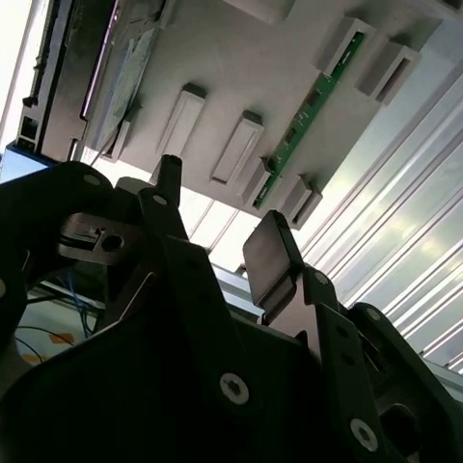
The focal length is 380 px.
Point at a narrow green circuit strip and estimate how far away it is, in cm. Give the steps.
Location: (323, 87)
Edge pixels: (252, 203), (356, 33)
Apparent span = sqrt((356 - 252)^2 + (203 - 33)^2) = 199 px
True span ≈ 13.2 cm
Depth = focal length * true span / apparent span = 380 * 13.2 / 199 = 25.2 cm
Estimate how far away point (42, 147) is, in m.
0.15
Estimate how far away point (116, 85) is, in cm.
17.2
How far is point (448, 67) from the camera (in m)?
0.27
